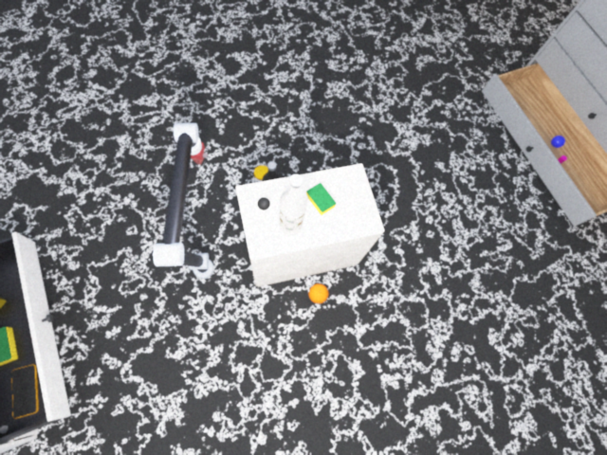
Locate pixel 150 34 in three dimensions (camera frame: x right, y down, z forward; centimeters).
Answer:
(-76.8, -96.7, 193.1)

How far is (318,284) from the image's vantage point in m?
1.49

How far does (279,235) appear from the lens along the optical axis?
3.907ft

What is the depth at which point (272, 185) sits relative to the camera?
4.098 feet

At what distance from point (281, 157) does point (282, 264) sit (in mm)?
626

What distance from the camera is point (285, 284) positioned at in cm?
154.1

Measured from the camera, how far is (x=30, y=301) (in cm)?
122.4

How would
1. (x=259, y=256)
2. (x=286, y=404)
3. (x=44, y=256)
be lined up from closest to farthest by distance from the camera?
(x=259, y=256), (x=286, y=404), (x=44, y=256)

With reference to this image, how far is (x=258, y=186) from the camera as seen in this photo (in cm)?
124.4

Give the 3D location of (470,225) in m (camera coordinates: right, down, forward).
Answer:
(0.737, -0.010, 1.696)

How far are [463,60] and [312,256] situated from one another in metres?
1.47

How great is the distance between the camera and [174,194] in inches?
42.16

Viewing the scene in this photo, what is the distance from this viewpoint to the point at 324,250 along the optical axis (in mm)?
1259

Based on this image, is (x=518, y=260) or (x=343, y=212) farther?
(x=518, y=260)

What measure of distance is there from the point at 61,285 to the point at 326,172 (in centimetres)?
110.2

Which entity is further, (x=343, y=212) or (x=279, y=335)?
(x=279, y=335)

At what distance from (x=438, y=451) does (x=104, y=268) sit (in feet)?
4.66

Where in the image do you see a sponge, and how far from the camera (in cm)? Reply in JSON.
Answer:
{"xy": [321, 199], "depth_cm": 120.7}
